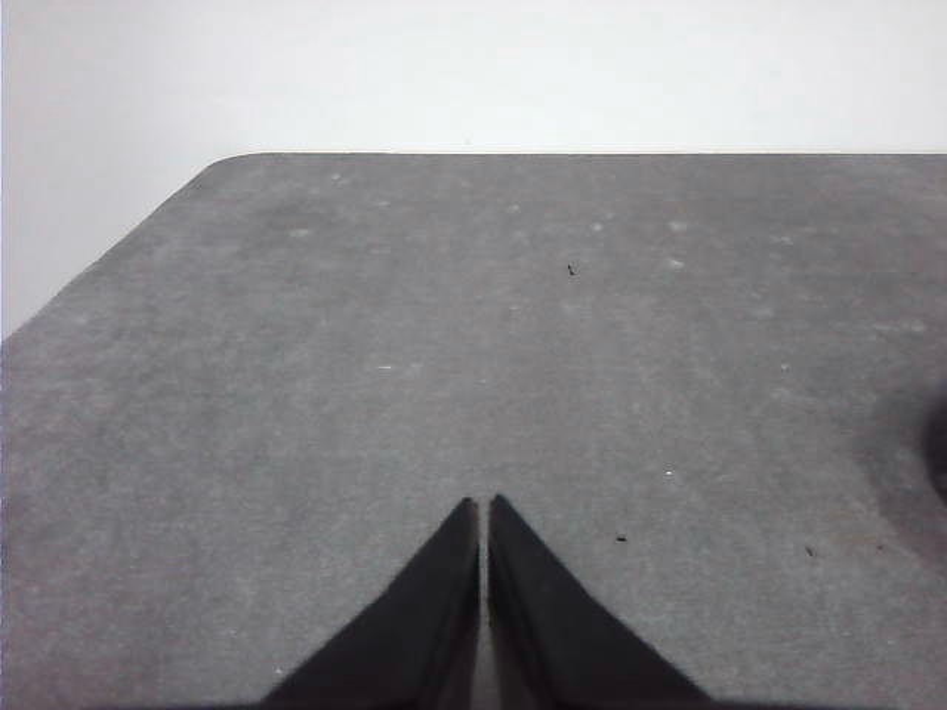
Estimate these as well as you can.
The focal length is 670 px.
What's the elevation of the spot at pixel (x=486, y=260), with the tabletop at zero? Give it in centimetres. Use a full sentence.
Relative to the tabletop, the height of the spot at pixel (x=486, y=260) is 0.0 cm.
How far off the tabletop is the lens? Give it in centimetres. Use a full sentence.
The lens's height over the tabletop is 20.9 cm.
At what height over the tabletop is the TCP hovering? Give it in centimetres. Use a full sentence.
The fingertips are 11.7 cm off the tabletop.
